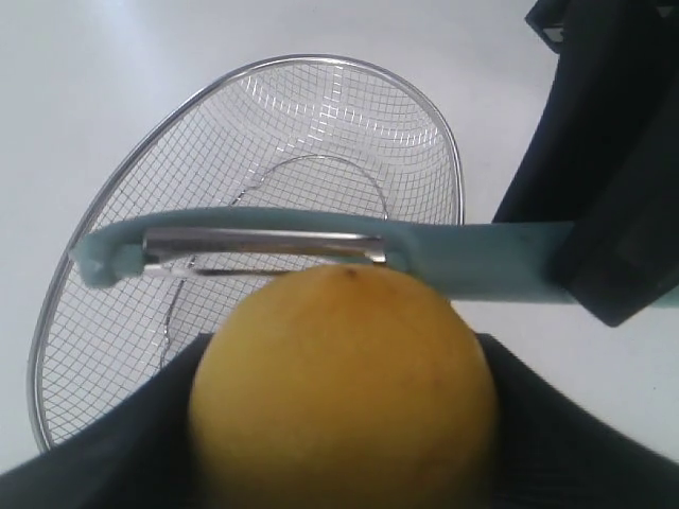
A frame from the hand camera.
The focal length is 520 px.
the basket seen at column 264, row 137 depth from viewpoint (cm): 38.5
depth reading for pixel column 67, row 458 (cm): 7.0
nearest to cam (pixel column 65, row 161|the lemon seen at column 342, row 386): lemon seen at column 342, row 386
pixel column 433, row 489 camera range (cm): 7.7
